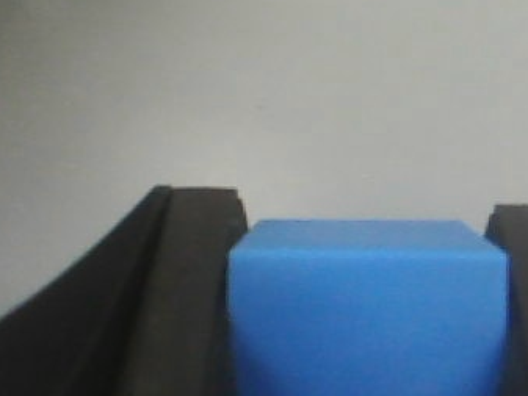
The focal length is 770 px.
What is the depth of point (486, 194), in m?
1.22
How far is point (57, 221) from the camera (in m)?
1.15
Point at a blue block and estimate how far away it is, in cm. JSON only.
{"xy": [365, 348], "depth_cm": 9.5}
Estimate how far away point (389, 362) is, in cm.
9.5
